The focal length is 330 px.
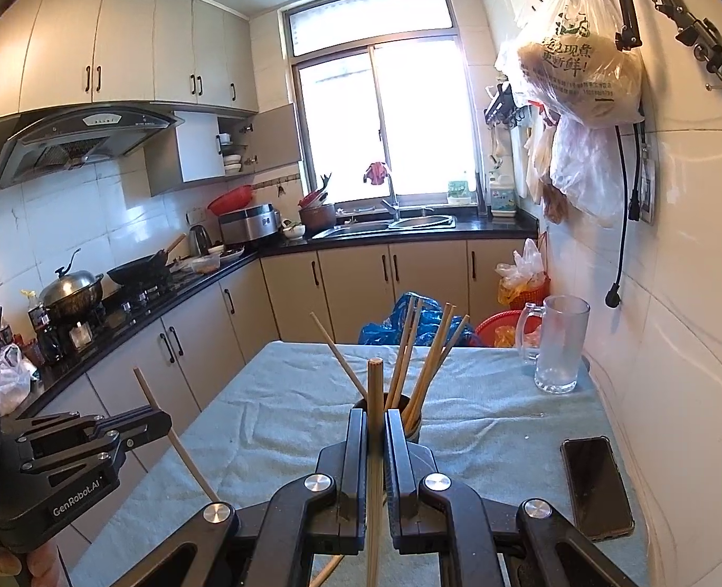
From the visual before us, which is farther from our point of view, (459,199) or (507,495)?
(459,199)

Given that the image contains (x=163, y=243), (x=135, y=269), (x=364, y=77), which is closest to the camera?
(x=135, y=269)

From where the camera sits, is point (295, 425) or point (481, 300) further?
point (481, 300)

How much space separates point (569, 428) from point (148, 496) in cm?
64.3

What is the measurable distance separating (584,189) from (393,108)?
5.420 feet

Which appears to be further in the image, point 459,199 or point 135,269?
point 459,199

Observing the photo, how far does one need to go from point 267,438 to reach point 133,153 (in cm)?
180.4

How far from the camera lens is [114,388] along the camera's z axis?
828 mm

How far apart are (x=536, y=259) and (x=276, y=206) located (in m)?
1.702

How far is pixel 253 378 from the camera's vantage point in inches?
24.79

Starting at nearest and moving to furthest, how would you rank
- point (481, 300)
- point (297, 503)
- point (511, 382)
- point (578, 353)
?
point (297, 503) → point (578, 353) → point (511, 382) → point (481, 300)

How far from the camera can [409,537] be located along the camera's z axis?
58 mm

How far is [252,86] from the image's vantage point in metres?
1.842

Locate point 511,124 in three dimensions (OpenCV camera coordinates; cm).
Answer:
(77.2, -91.9, 141.3)

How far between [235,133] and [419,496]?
2.457 meters

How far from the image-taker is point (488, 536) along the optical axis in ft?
0.165

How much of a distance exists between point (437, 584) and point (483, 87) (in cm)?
215.4

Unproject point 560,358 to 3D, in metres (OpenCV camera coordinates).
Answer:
(0.318, 0.094, 0.438)

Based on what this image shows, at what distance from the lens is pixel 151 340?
3.335 feet

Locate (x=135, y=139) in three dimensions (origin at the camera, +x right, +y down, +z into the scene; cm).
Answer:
(-106.7, -77.8, 114.8)

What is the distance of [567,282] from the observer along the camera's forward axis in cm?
93.5

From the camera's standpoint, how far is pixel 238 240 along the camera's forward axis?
1.698 meters

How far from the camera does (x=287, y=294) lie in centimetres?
177.4
